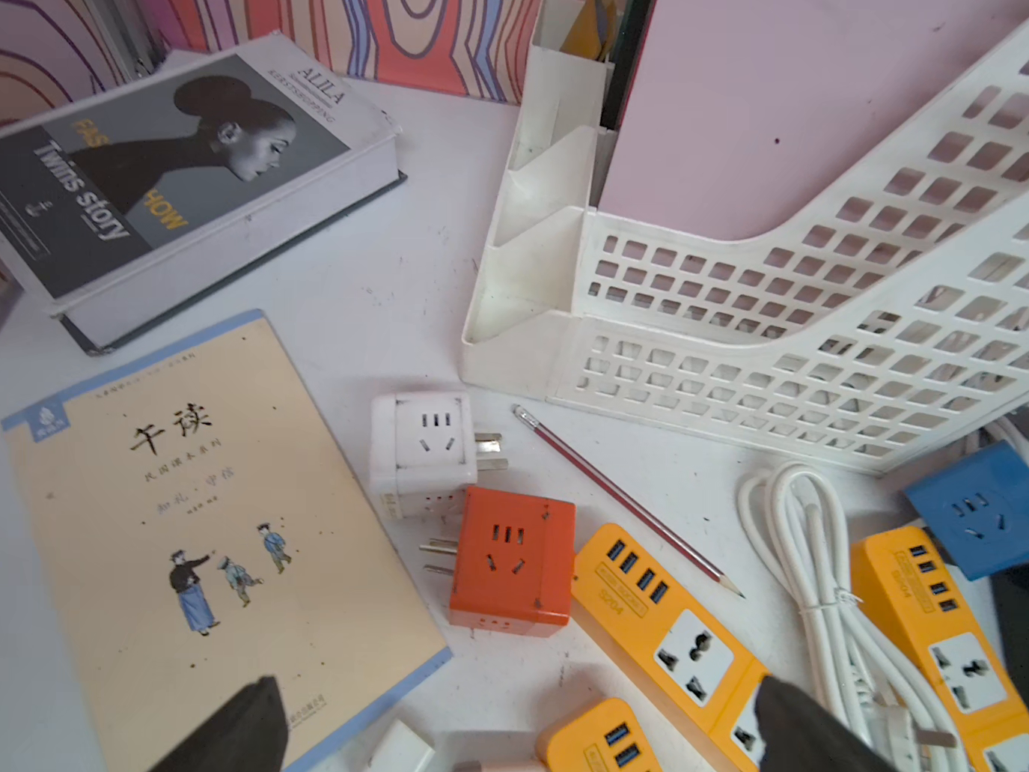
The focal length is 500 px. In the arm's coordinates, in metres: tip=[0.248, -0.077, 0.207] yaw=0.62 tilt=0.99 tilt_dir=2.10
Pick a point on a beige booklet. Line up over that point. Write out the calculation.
Beige booklet: pixel (224, 568)
Where the gripper would land: (462, 727)
Offset right in the image ~ -0.138 m
Offset up in the image ~ 0.073 m
Image right, in the arm's axes = (cos(yaw), sin(yaw)) = (cos(0.62), sin(0.62)) = (0.814, 0.581)
Image up, in the arm's axes = (-sin(yaw), cos(yaw)) = (-0.581, 0.814)
Move = offset right * image right + offset up * image up = -0.138 * (0.814, 0.581) + 0.073 * (-0.581, 0.814) = (-0.155, -0.021) m
New position = tip + move = (0.248, -0.077) + (-0.155, -0.021) = (0.093, -0.098) m
Distance to move = sqrt((-0.155)**2 + (-0.021)**2) = 0.156 m
Lined up to begin with (within 0.02 m)? 0.156 >= 0.02, so no
